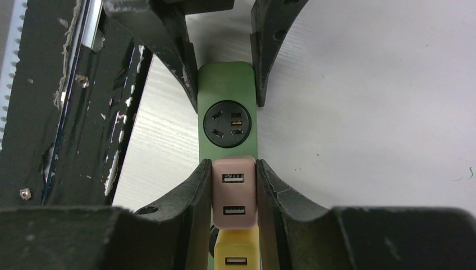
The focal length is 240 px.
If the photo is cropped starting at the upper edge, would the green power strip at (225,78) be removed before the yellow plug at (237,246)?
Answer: Yes.
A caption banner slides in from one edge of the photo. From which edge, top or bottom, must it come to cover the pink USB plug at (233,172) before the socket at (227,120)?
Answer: Bottom.
